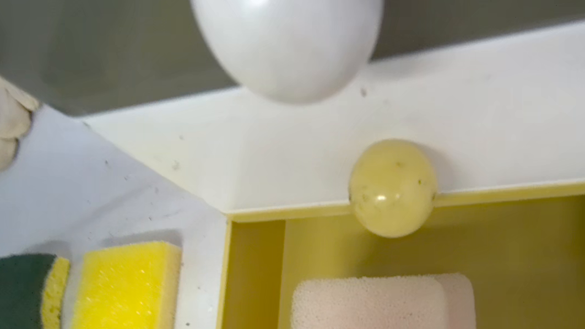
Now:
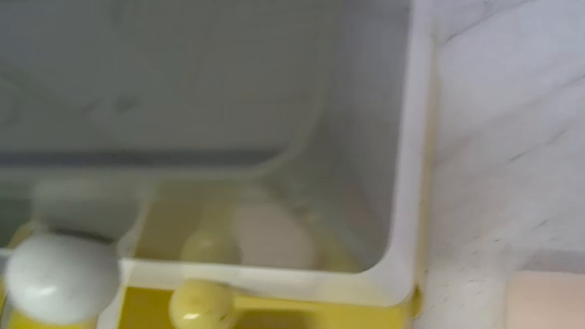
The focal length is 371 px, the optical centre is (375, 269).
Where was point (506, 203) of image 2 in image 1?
out of view
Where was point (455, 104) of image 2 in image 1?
out of view
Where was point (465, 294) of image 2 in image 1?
out of view
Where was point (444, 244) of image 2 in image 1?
out of view
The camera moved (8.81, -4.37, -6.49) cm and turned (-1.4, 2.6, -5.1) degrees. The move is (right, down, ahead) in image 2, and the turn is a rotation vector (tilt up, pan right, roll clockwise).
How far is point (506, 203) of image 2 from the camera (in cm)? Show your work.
Same point in image 1: out of view, so can't triangulate
Estimated depth ≈ 27.7 cm
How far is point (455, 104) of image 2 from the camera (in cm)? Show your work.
Same point in image 1: out of view, so can't triangulate
Estimated depth ≈ 30.4 cm
